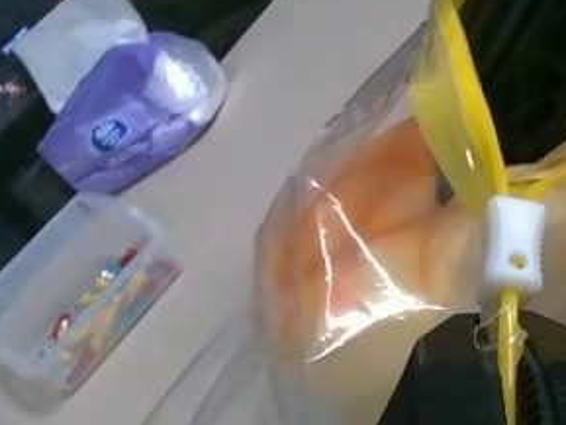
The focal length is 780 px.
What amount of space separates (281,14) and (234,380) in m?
0.447

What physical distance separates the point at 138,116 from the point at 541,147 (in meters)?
0.455

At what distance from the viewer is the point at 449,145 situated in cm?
11.7

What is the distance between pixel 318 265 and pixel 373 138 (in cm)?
2.7

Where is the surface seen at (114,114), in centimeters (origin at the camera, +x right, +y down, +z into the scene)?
(-11.3, -6.6, 57.4)

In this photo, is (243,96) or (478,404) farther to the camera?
(243,96)

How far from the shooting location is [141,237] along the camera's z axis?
18.70 inches

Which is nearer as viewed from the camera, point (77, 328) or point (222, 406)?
point (222, 406)

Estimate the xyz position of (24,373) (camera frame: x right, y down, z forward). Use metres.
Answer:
(-0.127, 0.081, 0.412)

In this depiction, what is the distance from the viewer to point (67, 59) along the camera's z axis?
604mm

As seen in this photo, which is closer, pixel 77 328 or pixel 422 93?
pixel 422 93

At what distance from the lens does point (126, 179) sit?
1.928 ft

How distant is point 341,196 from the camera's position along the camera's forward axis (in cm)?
15.0

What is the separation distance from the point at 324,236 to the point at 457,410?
0.080 m

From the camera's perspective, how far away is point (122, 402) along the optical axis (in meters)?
0.359

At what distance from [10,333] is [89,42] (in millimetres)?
224

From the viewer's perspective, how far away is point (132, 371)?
377 mm

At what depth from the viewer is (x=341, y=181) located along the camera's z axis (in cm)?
15.2

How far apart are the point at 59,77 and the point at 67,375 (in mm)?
276

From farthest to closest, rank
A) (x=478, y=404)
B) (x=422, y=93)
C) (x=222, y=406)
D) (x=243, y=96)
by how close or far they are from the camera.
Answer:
(x=243, y=96) → (x=222, y=406) → (x=422, y=93) → (x=478, y=404)

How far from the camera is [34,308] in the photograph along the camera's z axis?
19.52 inches

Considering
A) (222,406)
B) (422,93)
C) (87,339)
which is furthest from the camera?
(87,339)

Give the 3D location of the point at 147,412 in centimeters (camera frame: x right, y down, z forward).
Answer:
(-5.5, 8.3, 33.1)
